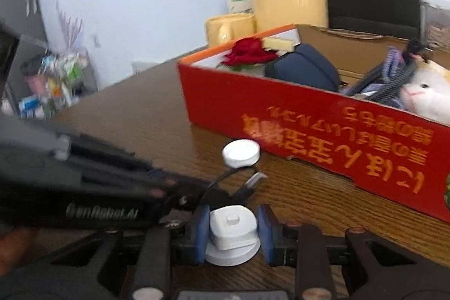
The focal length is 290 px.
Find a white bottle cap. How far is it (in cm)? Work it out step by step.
Location: (240, 153)
Edge pixels: (222, 157), (259, 150)
Size in the image = √((259 - 222)² + (157 - 150)²) = 38 px
Physical size ≈ 3.1 cm
Distance = focal length × physical size / size in the image = 290 × 3.1 / 38 = 23.7 cm
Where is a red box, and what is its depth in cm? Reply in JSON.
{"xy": [399, 156], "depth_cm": 15.9}
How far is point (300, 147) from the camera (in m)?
0.219
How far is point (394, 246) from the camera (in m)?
0.075
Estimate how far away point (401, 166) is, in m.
0.162
